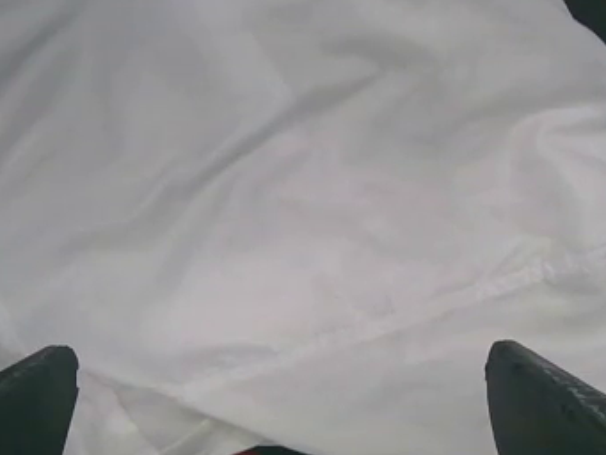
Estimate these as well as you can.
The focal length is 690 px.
From the look of it, point (x=333, y=388) is 32 centimeters from the camera.
In the real scene, point (x=141, y=77) and point (x=333, y=388) are separated by 18 centimeters, point to point.
Comparing how far point (x=159, y=205) and point (x=587, y=406) are from the camera, the farther is point (x=159, y=205).
